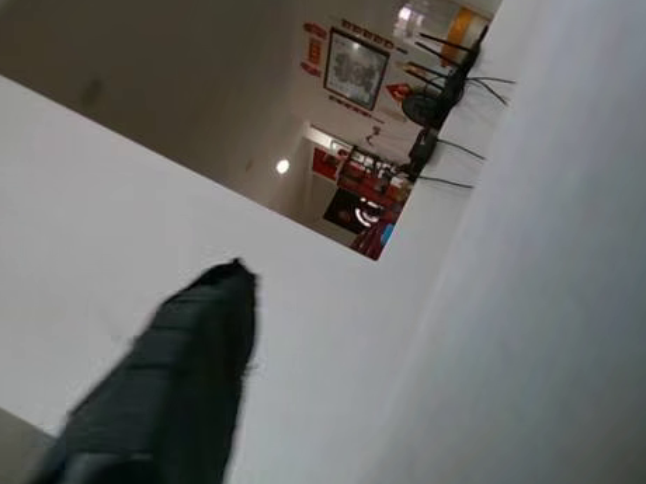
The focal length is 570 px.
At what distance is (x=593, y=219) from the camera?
0.076 meters

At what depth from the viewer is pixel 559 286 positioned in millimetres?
80

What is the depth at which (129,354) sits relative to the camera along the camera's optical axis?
0.081 m

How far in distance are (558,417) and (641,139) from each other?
40mm

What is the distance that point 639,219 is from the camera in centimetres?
7.0

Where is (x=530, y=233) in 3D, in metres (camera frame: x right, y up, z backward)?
(0.032, 0.001, -0.087)

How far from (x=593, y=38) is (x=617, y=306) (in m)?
0.039

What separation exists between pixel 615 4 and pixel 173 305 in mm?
79

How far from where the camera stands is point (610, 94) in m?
0.075

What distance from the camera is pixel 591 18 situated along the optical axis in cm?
8.2

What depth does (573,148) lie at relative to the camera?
0.262 feet

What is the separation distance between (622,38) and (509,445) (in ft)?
0.200

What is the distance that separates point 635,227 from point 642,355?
0.016m

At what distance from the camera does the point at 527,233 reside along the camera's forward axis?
0.285 ft

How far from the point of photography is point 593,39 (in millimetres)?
80

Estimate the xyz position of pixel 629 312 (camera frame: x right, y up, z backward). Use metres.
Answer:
(0.040, -0.009, -0.071)

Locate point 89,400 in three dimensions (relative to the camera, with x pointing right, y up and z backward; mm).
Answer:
(-30, -20, -77)

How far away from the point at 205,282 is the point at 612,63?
2.86 inches
